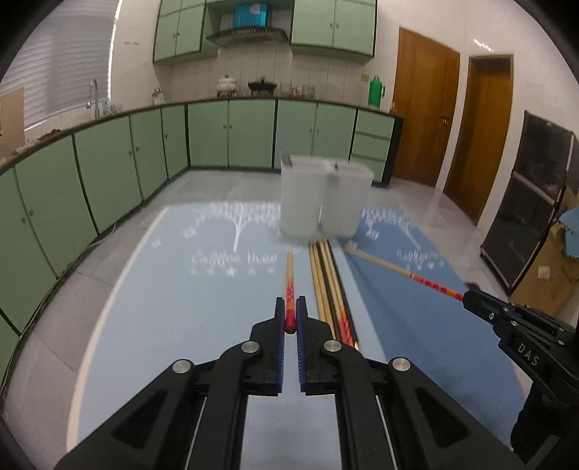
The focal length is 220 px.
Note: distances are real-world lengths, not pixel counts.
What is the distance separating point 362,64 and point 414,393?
9.122 feet

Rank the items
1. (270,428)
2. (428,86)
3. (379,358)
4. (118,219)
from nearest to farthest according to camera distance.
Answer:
(270,428) → (379,358) → (118,219) → (428,86)

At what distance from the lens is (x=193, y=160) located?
2.11m

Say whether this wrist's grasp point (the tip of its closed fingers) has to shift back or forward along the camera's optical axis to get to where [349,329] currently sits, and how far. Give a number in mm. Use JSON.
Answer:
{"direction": "forward", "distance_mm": 109}

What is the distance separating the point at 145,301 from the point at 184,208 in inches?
9.95

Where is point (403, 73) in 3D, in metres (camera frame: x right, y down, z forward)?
(1.309, -1.983, 1.712)

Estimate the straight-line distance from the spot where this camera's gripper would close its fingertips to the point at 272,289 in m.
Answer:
0.16

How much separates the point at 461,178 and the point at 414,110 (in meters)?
1.03

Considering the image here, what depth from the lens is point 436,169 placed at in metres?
2.36

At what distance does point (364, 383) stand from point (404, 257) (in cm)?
36.3

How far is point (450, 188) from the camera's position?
230.2cm

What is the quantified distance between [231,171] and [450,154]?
8.858 ft

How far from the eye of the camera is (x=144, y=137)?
4.189ft

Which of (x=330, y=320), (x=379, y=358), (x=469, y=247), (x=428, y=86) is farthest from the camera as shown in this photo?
(x=428, y=86)

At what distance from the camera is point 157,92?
1658 mm

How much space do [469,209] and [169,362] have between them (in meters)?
2.88

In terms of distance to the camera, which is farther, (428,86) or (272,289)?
(428,86)

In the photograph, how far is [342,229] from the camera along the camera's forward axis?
1.265 feet

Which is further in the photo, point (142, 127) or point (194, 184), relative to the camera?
point (194, 184)

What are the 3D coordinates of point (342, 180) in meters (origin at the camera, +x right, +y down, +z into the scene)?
(0.082, -0.101, 0.325)

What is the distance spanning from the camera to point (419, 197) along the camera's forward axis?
6.805 ft

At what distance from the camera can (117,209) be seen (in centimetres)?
119.0

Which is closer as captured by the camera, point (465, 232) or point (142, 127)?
point (142, 127)

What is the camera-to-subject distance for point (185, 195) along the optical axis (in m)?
1.66

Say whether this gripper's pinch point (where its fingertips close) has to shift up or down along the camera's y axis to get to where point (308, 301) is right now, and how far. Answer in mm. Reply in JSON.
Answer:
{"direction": "down", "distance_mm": 36}

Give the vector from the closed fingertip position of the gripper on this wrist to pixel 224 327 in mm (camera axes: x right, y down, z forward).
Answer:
(-73, 58, 103)

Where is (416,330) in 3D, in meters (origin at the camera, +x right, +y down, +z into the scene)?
(0.165, 0.110, 0.239)
